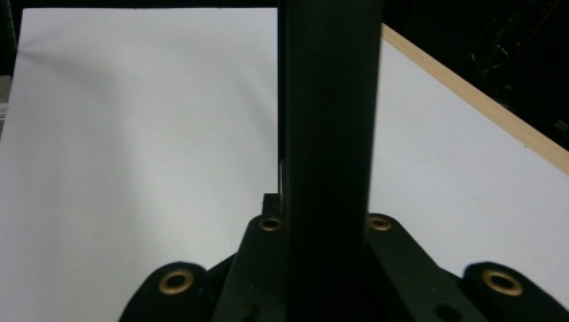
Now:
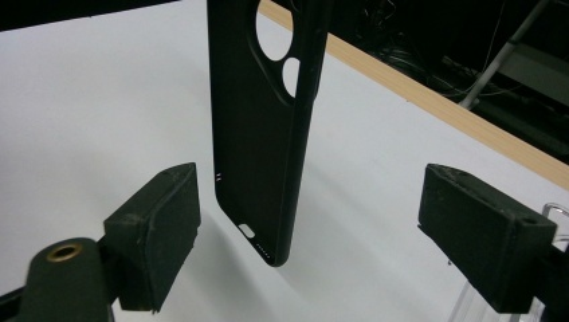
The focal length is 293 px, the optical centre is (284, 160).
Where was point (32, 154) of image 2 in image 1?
[151, 108]
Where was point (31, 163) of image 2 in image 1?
[149, 114]
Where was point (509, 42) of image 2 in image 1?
out of view
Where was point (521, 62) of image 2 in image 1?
out of view
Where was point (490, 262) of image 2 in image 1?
on the gripper
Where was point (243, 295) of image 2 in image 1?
hidden
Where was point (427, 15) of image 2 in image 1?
[547, 71]
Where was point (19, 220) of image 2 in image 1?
[129, 158]
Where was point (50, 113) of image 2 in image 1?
[172, 77]
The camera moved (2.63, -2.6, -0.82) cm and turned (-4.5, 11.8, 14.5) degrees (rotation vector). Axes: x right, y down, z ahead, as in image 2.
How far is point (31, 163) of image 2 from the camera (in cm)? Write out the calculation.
Same point in image 1: (149, 114)
Lens distortion: small
Corrected for the turn = (149, 114) rotated by (4.5, -11.8, -14.5) degrees = (53, 132)
Shift in y = 132 − 163 = -31 px
Pixels from centre = 132 − 160 = -28 px
Depth = (focal length × move down − pixels from centre × move ahead) / shift = (293 × (-2.6) − (-28) × (-0.82)) / (-31) = (-761.8 − 22.96) / (-31) = -784.76 / (-31) = 25.3 cm
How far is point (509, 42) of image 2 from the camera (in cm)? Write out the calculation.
Same point in image 1: out of view, so can't triangulate
Estimated depth ≈ 127.0 cm
